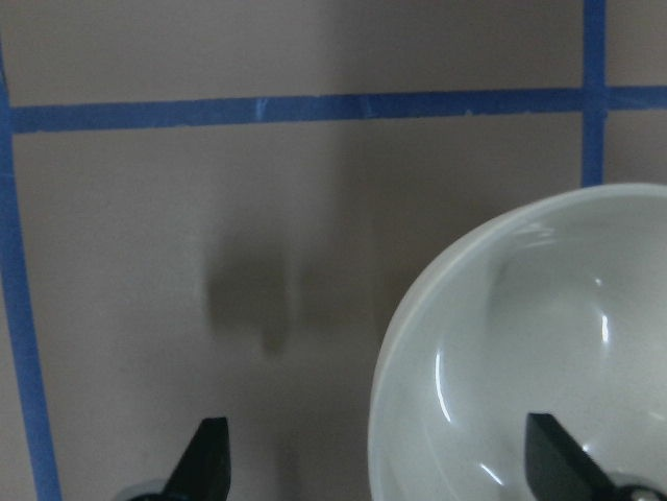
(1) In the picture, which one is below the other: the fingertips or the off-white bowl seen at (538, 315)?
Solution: The fingertips.
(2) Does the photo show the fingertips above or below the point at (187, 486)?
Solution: Above.
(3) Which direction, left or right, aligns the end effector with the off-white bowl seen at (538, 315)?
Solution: Right.
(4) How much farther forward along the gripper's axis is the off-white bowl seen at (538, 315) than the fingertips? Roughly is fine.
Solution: ~0.05 metres.
